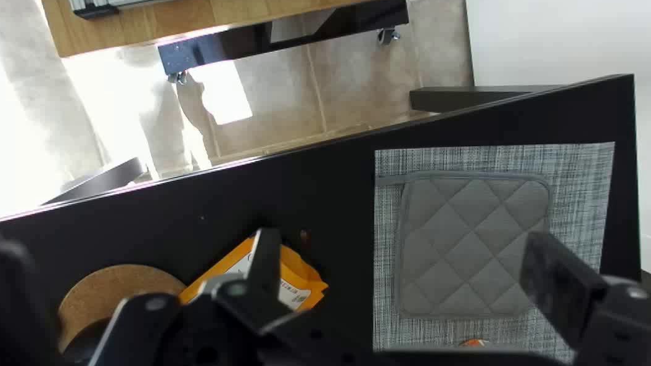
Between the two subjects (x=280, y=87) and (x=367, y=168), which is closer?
(x=367, y=168)

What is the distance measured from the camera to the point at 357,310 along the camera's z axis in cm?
61.3

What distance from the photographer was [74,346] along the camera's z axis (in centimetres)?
54.8

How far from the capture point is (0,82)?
1.226 meters

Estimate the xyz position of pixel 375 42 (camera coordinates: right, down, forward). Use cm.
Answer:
(14.7, -41.3, 134.9)

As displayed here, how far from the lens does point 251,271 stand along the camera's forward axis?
0.126m

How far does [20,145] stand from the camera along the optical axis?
126.5cm

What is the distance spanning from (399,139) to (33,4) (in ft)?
3.785

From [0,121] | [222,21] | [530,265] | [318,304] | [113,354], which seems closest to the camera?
[113,354]

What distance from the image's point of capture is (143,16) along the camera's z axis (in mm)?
508

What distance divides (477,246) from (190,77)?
98.6 centimetres

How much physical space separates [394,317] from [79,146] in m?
1.089

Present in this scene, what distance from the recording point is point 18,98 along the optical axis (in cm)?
124.0

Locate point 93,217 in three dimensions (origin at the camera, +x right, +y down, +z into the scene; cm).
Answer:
(-28.2, 4.2, 54.2)

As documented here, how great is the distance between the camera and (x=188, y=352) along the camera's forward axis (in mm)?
107

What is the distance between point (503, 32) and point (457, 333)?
88.0 centimetres

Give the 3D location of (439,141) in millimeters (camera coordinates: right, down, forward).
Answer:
(145, -53, 581)

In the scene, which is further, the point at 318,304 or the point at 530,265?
the point at 318,304

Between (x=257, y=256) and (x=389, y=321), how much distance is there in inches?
20.82

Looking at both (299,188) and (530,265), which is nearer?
(530,265)

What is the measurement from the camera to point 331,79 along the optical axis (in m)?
1.356

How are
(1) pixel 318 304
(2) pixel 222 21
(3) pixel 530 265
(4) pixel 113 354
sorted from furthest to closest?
(1) pixel 318 304 → (2) pixel 222 21 → (3) pixel 530 265 → (4) pixel 113 354

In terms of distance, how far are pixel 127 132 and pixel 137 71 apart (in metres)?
0.176
